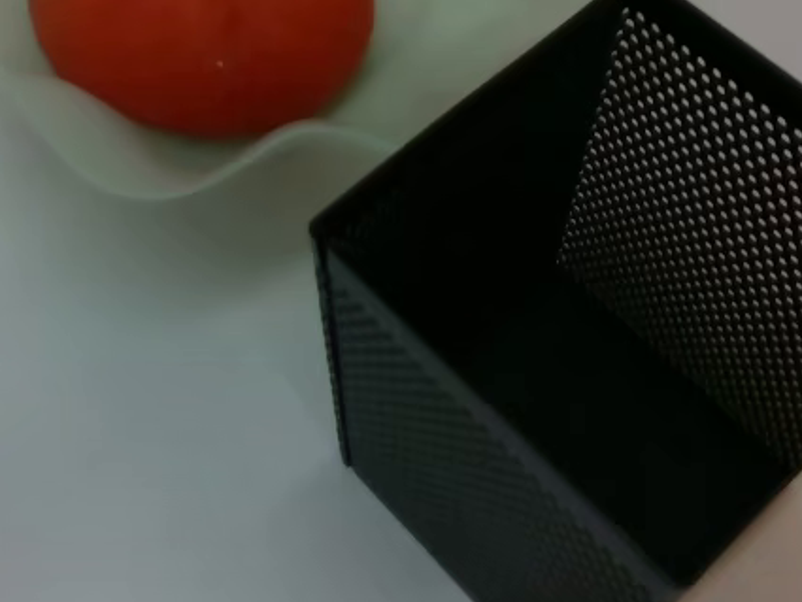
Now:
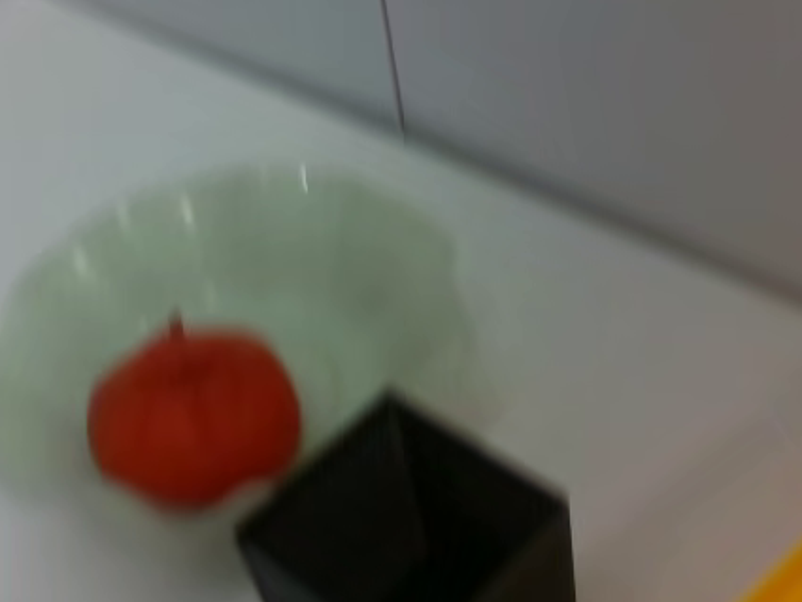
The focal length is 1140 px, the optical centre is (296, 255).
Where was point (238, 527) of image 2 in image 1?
[316, 217]
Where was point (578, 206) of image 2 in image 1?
out of view
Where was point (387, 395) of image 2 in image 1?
out of view
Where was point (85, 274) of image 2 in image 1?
out of view
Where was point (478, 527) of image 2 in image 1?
[719, 246]
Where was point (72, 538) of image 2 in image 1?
out of view
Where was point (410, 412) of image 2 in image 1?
[669, 20]
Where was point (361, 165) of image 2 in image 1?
out of view
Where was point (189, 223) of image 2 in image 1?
out of view
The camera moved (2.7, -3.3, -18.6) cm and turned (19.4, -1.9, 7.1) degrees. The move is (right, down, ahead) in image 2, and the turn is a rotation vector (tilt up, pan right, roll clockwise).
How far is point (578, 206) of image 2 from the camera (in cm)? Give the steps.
Same point in image 1: out of view, so can't triangulate
Depth by eye: about 59.5 cm
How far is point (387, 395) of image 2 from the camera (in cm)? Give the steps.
Same point in image 1: out of view, so can't triangulate
Depth by eye: about 37.4 cm
